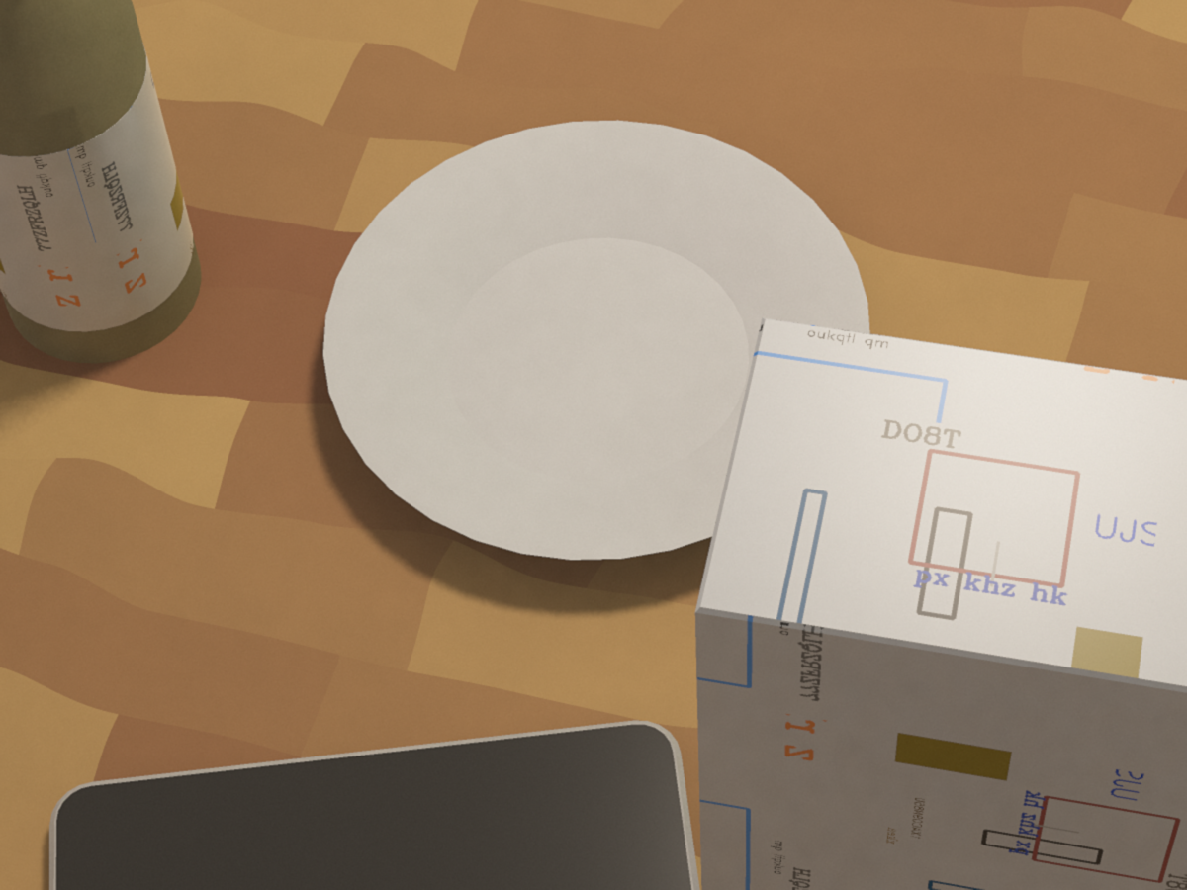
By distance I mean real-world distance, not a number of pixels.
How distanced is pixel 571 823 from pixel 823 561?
0.721 feet

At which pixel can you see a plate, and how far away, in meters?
(575, 331), 0.772 meters

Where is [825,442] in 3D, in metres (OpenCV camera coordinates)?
(0.041, 0.000, 0.493)

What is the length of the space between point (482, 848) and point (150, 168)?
20.2cm

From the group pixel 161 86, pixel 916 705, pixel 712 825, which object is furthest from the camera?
pixel 161 86

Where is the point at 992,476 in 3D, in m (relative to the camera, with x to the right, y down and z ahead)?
(0.070, 0.005, 0.488)

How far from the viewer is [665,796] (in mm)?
685

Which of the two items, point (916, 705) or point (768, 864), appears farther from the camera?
point (768, 864)

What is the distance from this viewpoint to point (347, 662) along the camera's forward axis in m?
0.720

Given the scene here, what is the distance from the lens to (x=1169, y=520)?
481 mm

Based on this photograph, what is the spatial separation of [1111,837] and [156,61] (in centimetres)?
44.4

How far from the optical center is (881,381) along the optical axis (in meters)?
0.500

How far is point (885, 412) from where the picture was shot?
496mm

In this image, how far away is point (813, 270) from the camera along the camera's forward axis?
0.768m

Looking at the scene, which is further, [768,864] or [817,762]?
[768,864]

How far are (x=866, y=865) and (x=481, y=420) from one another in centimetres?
24.7

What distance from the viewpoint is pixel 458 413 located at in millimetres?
757

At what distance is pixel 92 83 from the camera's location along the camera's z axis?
695mm
